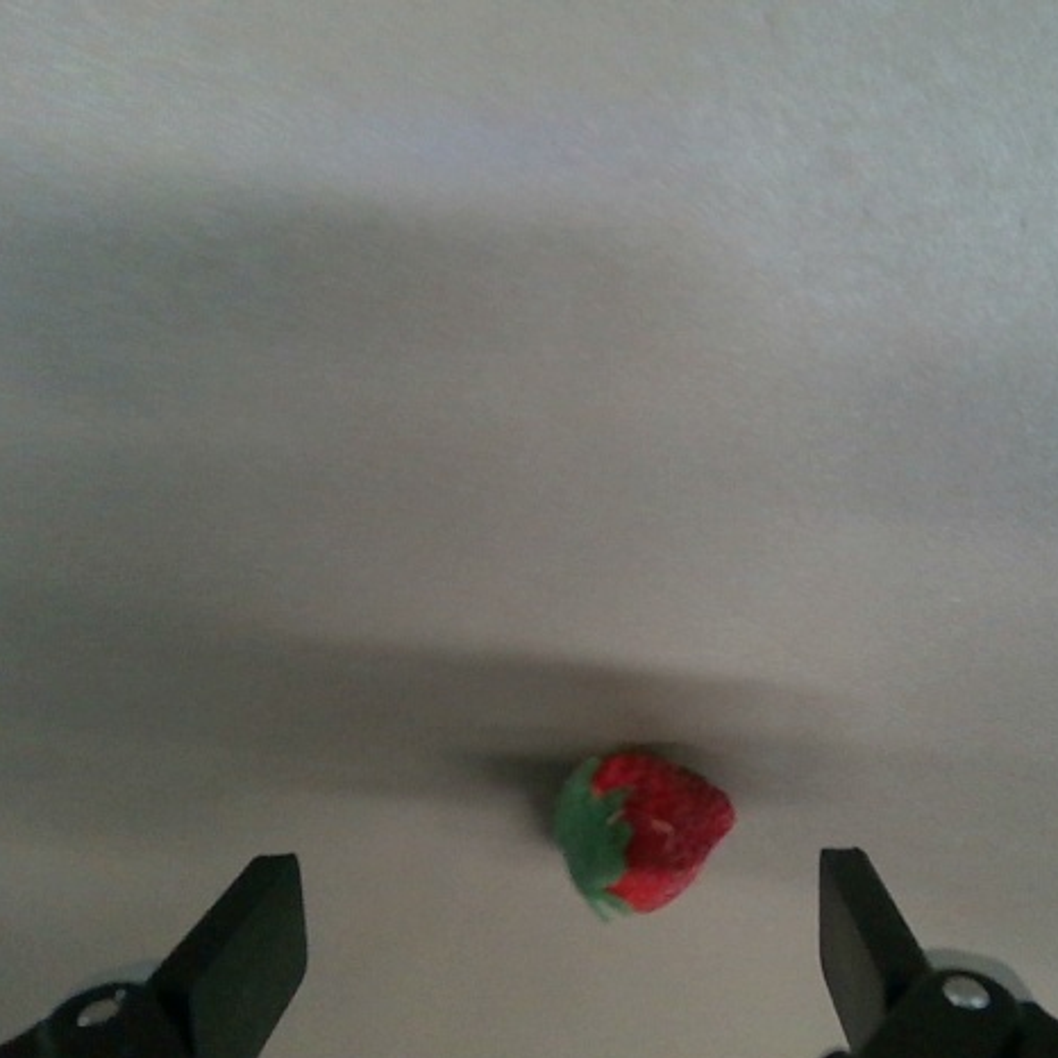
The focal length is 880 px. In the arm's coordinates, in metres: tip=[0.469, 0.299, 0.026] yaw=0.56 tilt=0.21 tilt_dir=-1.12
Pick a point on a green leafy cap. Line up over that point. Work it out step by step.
Green leafy cap: pixel (591, 838)
Going straight down, the gripper lands at: (568, 823)
Offset right in the image ≈ 0.005 m
Offset up in the image ≈ -0.002 m
Image right, in the arm's axes = (cos(yaw), sin(yaw)) = (cos(0.56), sin(0.56)) = (0.847, 0.531)
Image up, in the arm's axes = (-sin(yaw), cos(yaw)) = (-0.531, 0.847)
Move = offset right · image right + offset up · image up = 0.005 · (0.847, 0.531) + (-0.002) · (-0.531, 0.847) = (0.005, 0.001) m
Goal = tip + move = (0.469, 0.299) + (0.005, 0.001) = (0.474, 0.300) m
Length of the move = √(0.005² + 0.001²) = 0.005 m
Already lined up (within 0.02 m)? 0.005 < 0.02, so yes
